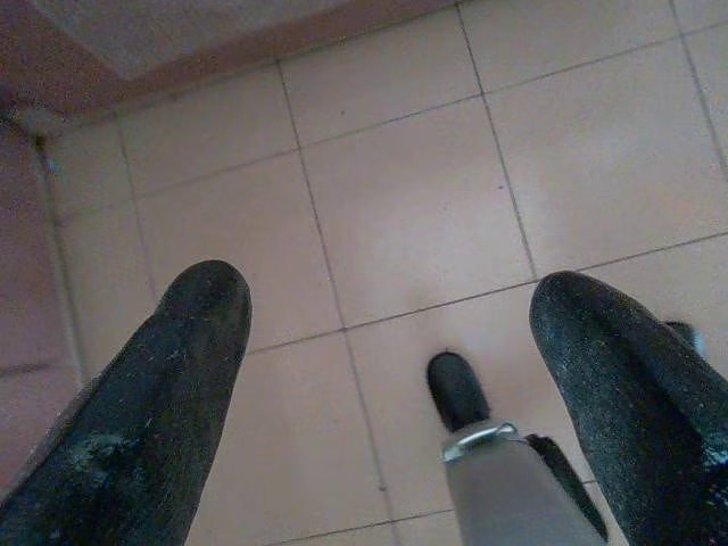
what is distance of the surface at (255, 178) to the camera
Use millimeters.
733 mm
distance from the surface at (679, 157) to the surface at (313, 129)? Use millimeters.
544 mm
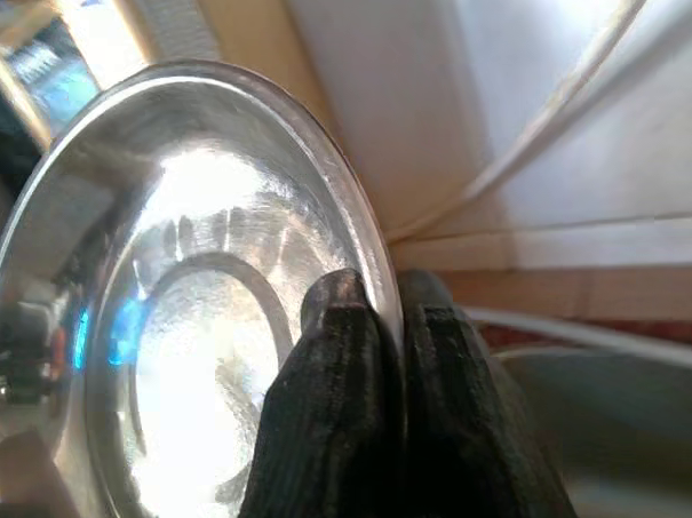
what is distance of the surface at (684, 77) to the camera
Use millimeters.
270 mm
distance from the surface at (538, 363) to the surface at (684, 77)? Use millimeters.
198 mm
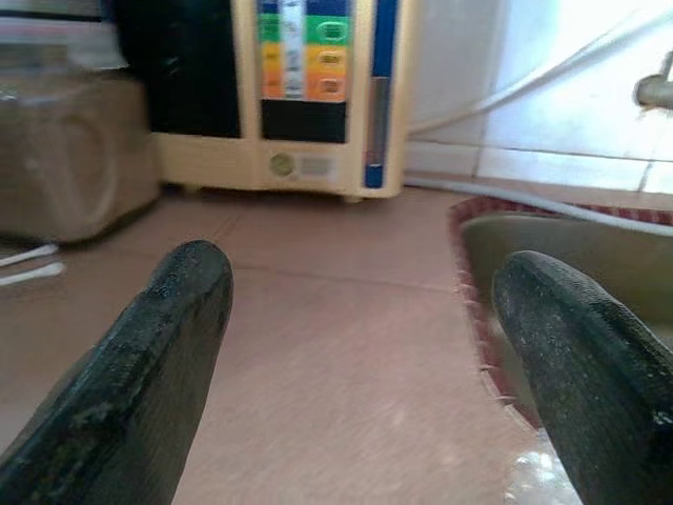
what is distance of the surface at (92, 24) to the camera
Use millimeters.
282 mm
distance from the surface at (431, 334) to the surface at (387, 265)? Use millimeters.
78 mm
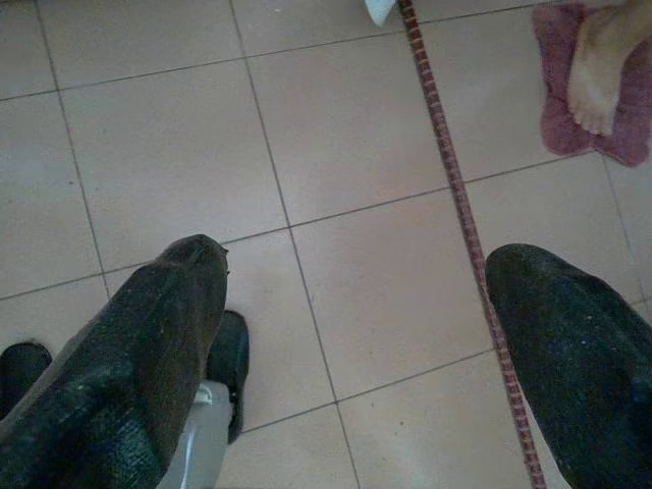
what is distance of the surface at (201, 63) to the camera
Use millimeters.
680 mm
distance from the surface at (575, 125) to the surface at (378, 333)? Use millimeters.
531 mm
